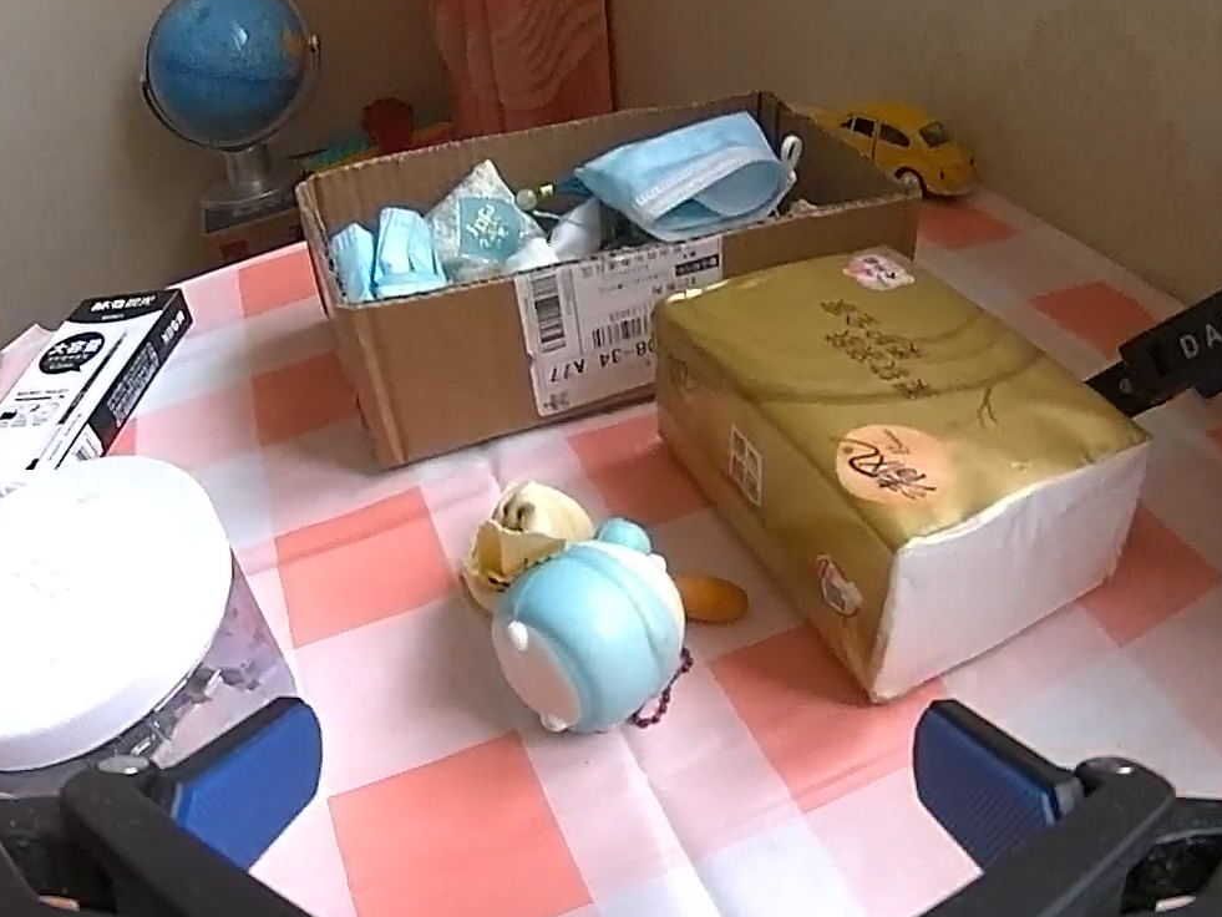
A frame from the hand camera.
**Question:** Pushing the light blue round plush toy in a straight line until it touches the yellow toy car: which way does the light blue round plush toy travel in the camera's view, right or left?
**Answer:** right

**Question:** Suppose the light blue round plush toy and the yellow toy car switched positions. On which side of the yellow toy car would the light blue round plush toy then be, right or left?
**Answer:** right

